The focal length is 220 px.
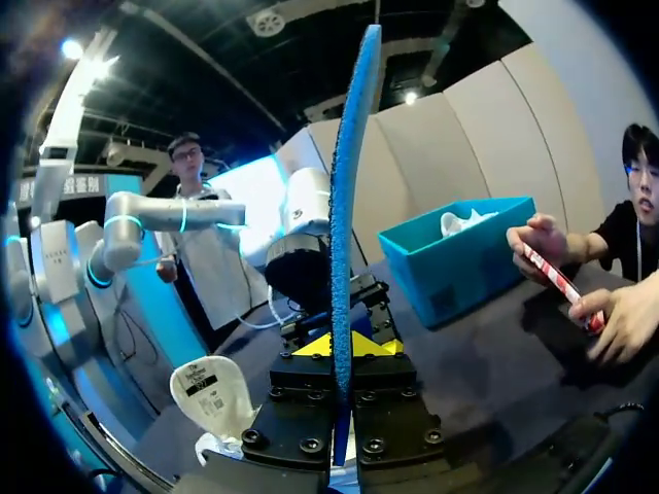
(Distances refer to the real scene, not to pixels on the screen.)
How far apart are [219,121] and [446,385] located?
5594 millimetres

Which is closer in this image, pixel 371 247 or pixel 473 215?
pixel 473 215

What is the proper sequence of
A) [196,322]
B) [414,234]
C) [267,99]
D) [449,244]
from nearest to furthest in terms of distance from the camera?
[449,244]
[414,234]
[196,322]
[267,99]

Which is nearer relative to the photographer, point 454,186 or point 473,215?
point 473,215

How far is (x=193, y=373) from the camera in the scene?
0.418ft

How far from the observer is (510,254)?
12.22 inches

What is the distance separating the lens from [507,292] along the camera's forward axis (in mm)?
309

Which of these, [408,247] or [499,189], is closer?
[408,247]

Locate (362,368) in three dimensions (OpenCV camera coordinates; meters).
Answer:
(0.007, 0.044, 0.074)

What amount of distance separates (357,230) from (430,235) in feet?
3.94

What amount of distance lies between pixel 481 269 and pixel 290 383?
35.4cm

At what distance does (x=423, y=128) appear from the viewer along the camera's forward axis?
180.5 cm

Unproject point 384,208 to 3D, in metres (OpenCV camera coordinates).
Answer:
(0.371, -0.409, 1.937)

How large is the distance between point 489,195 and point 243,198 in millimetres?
2395

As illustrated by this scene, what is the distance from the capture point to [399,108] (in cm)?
180.8

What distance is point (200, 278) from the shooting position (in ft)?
2.79

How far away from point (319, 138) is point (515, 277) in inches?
71.69

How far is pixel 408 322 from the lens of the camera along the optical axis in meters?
0.39

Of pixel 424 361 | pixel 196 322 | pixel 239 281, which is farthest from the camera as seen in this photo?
pixel 196 322

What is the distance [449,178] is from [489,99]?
955 mm

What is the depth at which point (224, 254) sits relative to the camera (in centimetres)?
89.9

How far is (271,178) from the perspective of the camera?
6.060ft

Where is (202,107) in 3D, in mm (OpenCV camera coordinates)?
(-2916, -2997, 2985)
